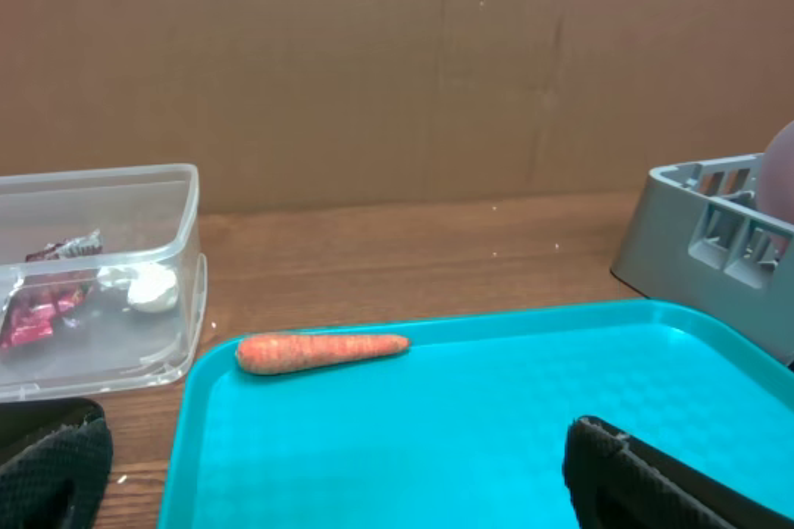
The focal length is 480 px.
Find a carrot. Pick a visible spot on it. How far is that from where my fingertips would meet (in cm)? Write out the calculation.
Where the fingertips would meet: pixel (335, 434), depth ≈ 9.5 cm
Carrot: pixel (271, 353), depth ≈ 33.3 cm
Ahead = object depth - fingertip depth = 33.3 - 9.5 = 23.8 cm
Right of the fingertips ≈ -4.7 cm
Down from the fingertips ≈ 2.7 cm
Straight-line distance = sqrt(ahead^2 + right^2 + down^2) = sqrt(23.8^2 + (-4.7)^2 + 2.7^2) = 24.4 cm
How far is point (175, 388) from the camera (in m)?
0.341
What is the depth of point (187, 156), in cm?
57.5
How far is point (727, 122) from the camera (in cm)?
63.0
